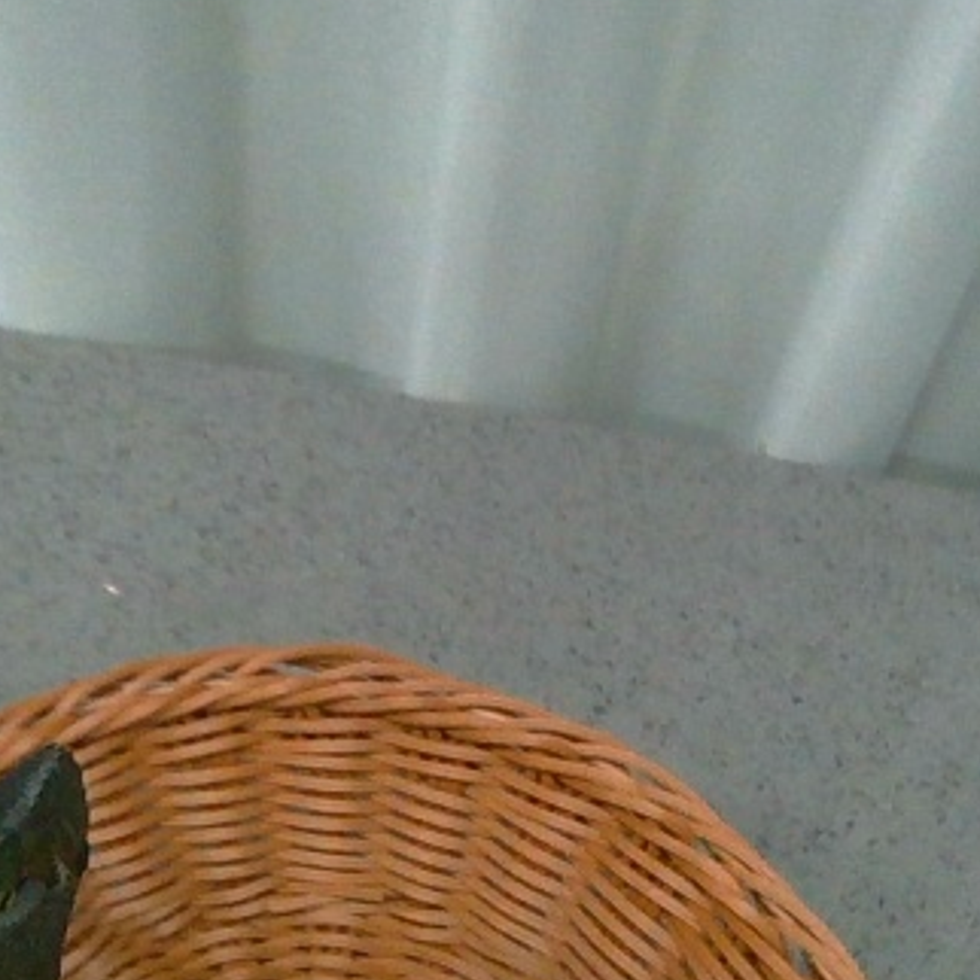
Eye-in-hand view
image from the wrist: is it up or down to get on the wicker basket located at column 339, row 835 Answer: down
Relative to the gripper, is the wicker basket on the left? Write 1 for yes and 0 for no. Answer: 1
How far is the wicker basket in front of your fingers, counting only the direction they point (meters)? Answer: about 0.128 metres
